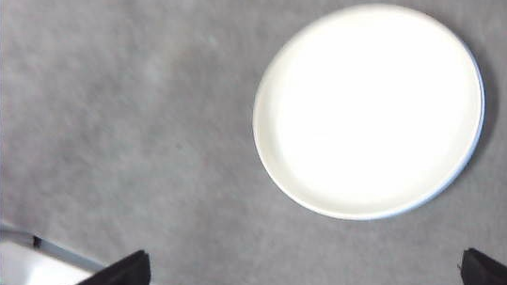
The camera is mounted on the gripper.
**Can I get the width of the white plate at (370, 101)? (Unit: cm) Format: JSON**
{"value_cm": 21.3}

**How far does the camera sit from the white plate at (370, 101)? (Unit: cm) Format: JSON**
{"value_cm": 40.1}

